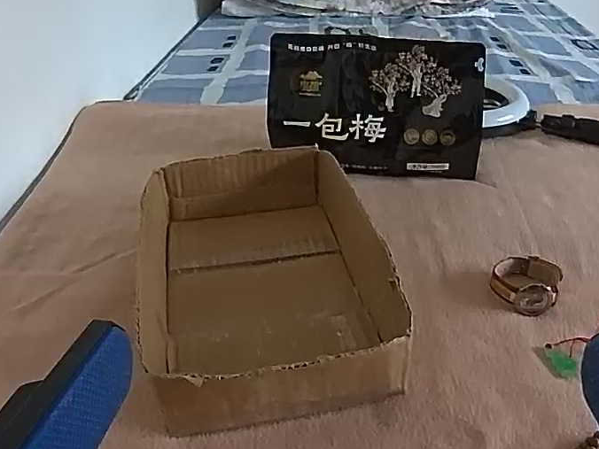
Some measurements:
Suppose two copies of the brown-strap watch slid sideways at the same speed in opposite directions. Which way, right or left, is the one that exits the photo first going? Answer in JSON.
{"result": "right"}
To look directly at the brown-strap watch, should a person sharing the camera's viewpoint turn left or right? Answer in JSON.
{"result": "right"}
